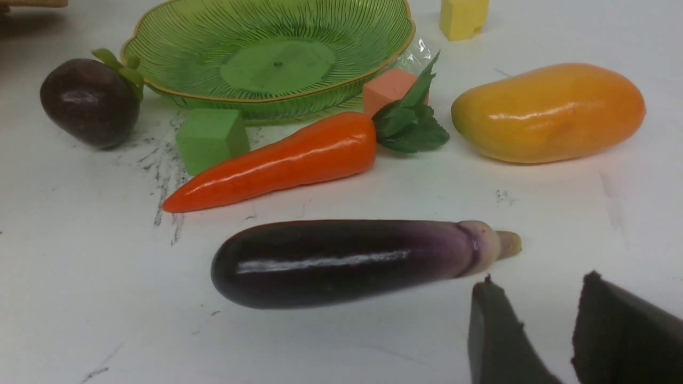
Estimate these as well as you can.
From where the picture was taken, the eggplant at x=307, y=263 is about 23.5 centimeters away.
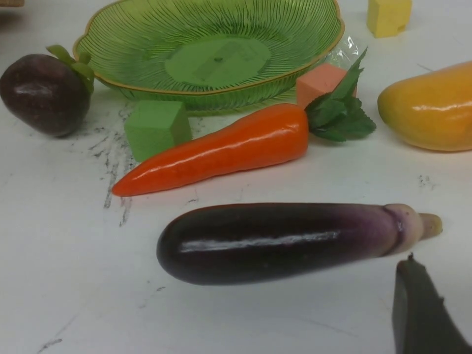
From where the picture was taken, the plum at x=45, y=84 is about 32.3 centimeters away.
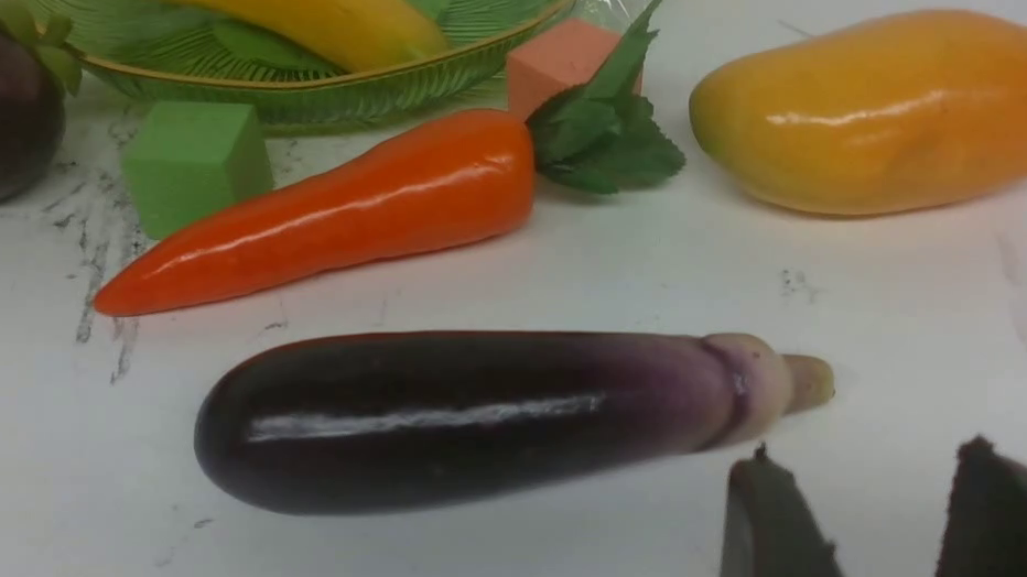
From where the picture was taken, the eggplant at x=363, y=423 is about 23.5 centimeters away.
